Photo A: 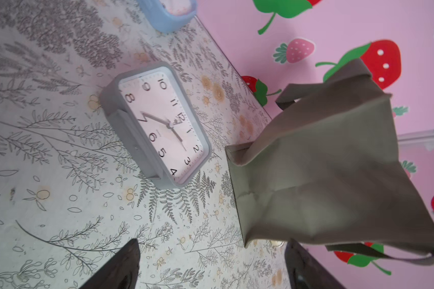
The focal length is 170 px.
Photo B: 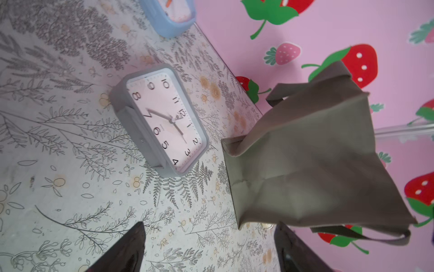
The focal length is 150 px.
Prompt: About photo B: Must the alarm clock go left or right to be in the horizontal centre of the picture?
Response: Right.

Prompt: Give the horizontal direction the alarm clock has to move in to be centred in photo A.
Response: Right.

